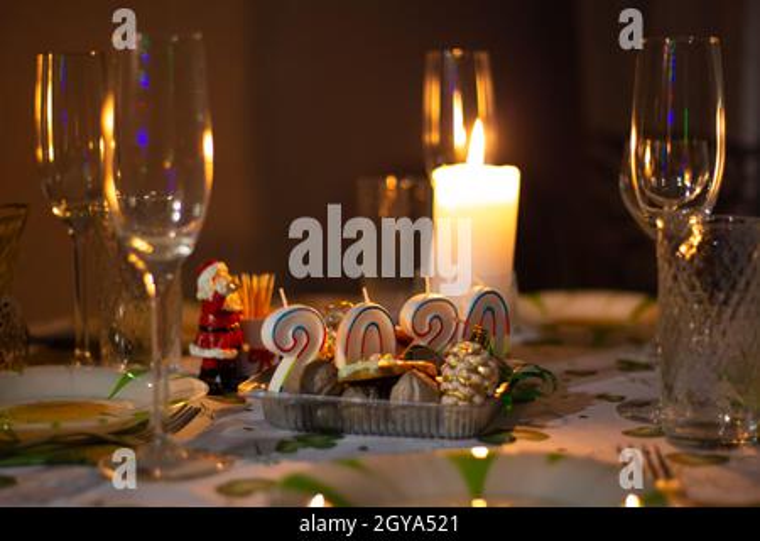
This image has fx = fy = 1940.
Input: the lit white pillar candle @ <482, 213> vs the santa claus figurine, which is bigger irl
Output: the lit white pillar candle
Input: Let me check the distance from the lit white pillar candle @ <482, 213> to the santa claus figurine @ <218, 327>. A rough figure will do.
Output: around 187mm
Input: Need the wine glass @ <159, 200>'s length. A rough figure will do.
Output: around 221mm
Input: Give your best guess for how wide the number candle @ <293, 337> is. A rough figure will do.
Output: around 35mm
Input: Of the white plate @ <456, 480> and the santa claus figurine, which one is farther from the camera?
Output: the santa claus figurine
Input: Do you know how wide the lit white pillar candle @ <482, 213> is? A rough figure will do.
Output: around 52mm
